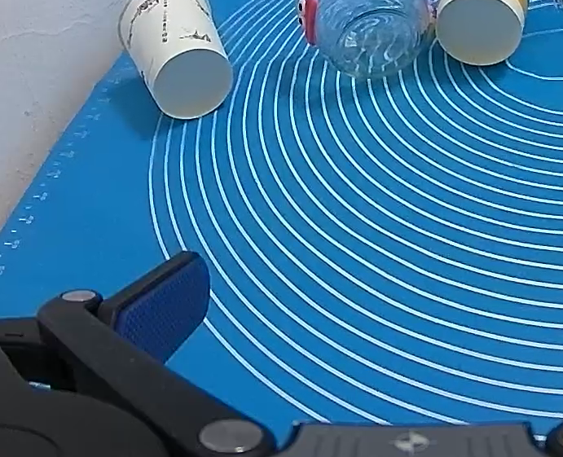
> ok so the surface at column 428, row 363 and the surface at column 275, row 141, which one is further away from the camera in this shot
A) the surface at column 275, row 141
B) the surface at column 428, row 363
A)
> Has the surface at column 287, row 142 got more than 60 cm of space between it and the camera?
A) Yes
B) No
B)
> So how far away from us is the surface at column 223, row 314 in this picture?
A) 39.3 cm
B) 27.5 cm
B)
